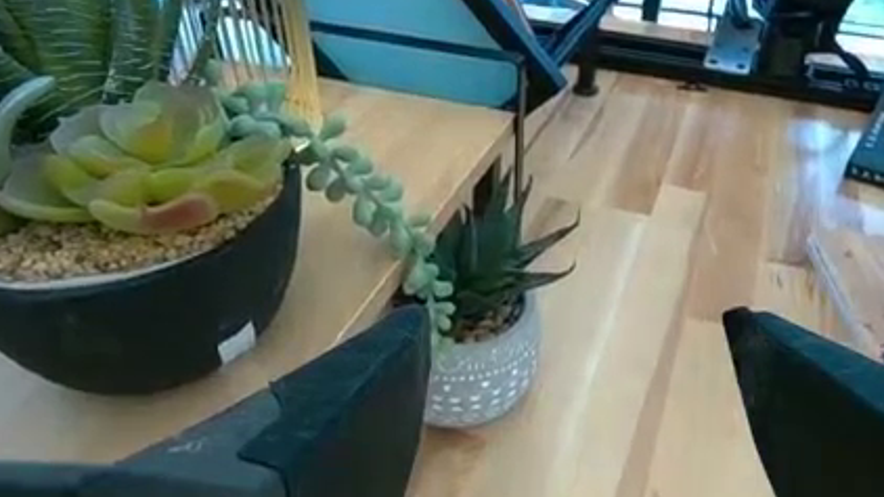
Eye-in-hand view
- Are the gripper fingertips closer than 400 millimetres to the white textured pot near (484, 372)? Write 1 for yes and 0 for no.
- 1
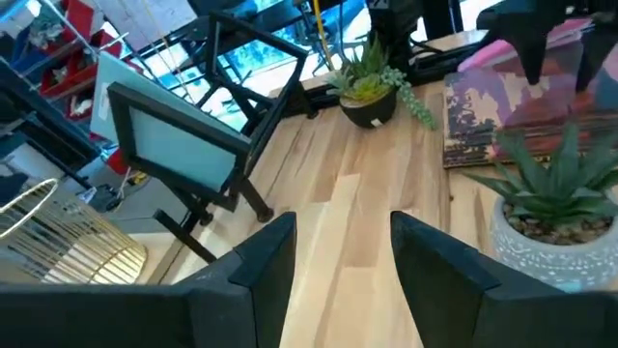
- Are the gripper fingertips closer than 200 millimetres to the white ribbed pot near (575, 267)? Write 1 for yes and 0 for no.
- 0
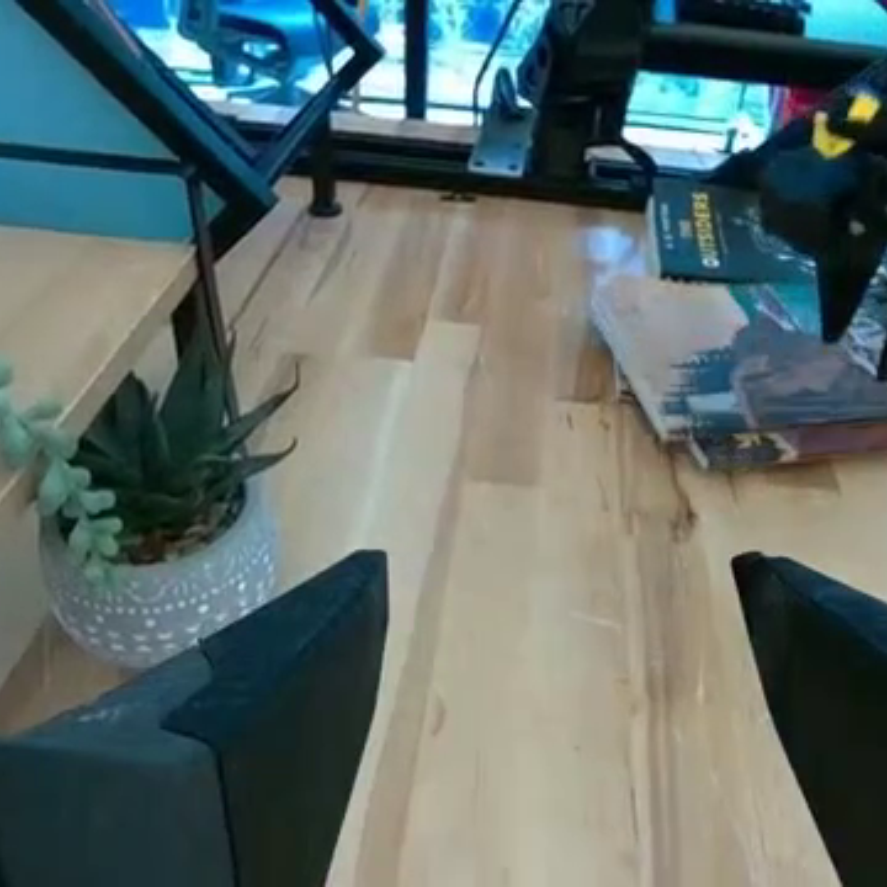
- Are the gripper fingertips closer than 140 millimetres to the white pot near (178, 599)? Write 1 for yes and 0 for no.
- 0
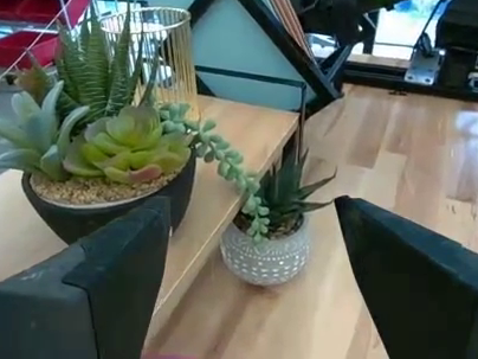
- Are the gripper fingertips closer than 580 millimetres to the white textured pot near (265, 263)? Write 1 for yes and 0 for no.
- 1
